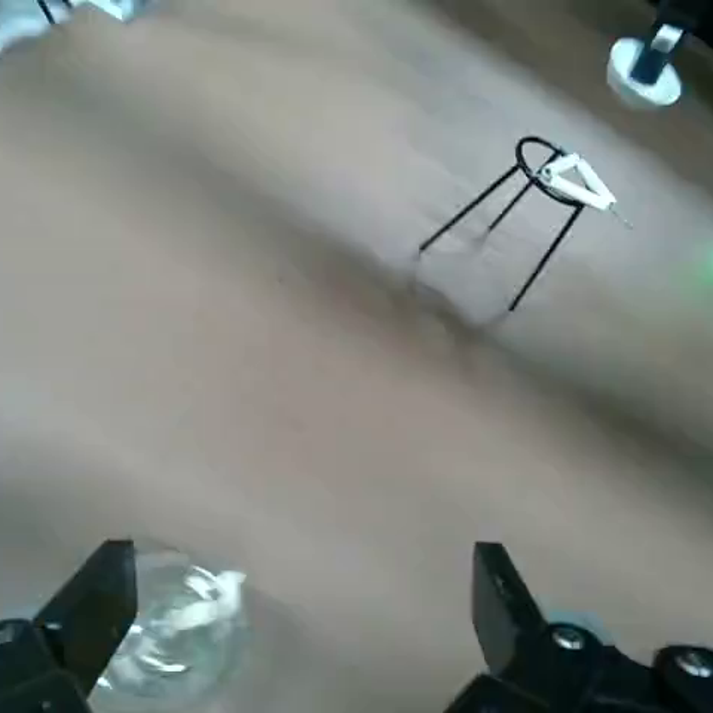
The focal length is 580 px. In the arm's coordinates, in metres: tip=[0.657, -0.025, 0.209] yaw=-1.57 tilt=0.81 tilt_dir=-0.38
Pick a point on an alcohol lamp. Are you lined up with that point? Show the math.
Alcohol lamp: pixel (180, 624)
Spot straight below the gripper: (192, 658)
Offset right in the picture ≈ -0.010 m
Offset up in the picture ≈ 0.017 m
Picture right, in the arm's axes = (cos(yaw), sin(yaw)) = (cos(-1.57), sin(-1.57)) = (0.001, -1.000)
Picture up, in the arm's axes = (-sin(yaw), cos(yaw)) = (1.000, 0.001)
Move = offset right * picture right + offset up * picture up = -0.010 * (0.001, -1.000) + 0.017 * (1.000, 0.001) = (0.017, 0.010) m
Target = tip + move = (0.657, -0.025) + (0.017, 0.010) = (0.674, -0.015) m
Distance to move = sqrt(0.017^2 + 0.010^2) = 0.01972 m
Lined up (within 0.02 m)? 0.01972 < 0.02, so yes
